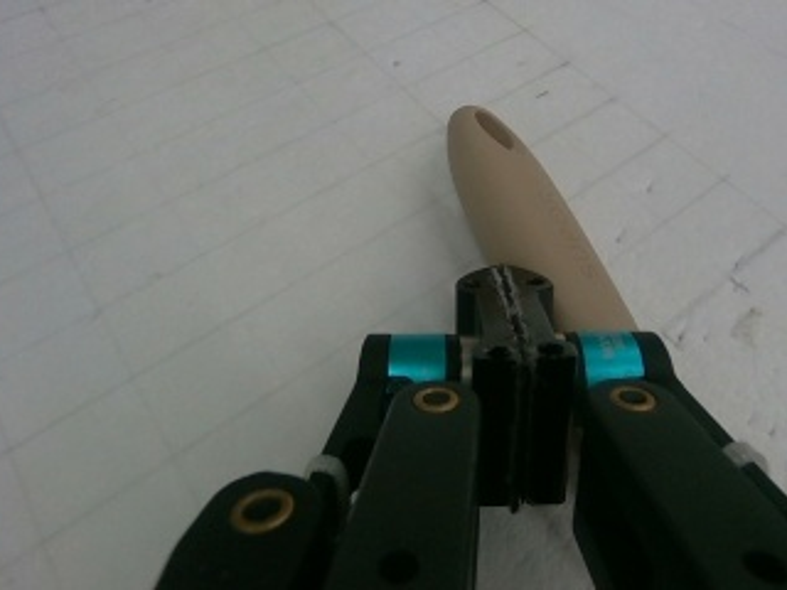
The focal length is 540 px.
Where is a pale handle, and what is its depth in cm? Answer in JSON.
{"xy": [527, 227], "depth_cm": 10.1}
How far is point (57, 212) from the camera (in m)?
0.127
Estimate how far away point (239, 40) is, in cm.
16.3
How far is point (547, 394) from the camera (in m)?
0.074
